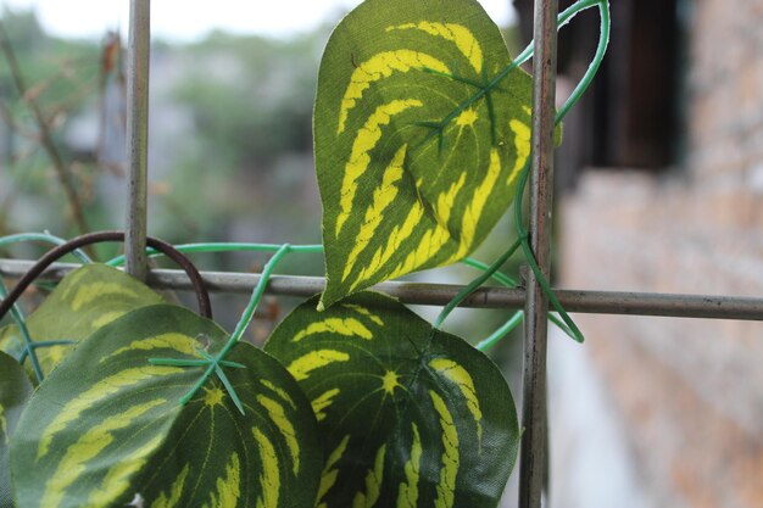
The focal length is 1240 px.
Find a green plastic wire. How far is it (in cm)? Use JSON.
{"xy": [228, 250], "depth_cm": 35.0}
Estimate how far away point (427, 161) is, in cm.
29.9
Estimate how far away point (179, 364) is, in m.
0.290
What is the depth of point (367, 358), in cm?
29.9
